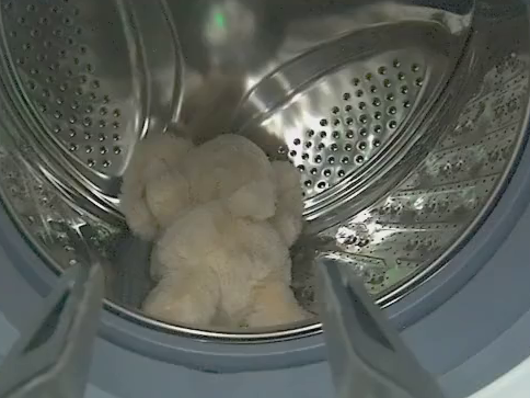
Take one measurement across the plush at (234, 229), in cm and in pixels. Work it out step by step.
Actual size: about 18.1 cm
Edges: (135, 235), (301, 226)
Size in pixels = sqrt((301 - 135)^2 + (235 - 226)^2) = 166 px
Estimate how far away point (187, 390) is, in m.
0.33
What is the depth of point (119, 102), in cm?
59.3
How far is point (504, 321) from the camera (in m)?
0.28
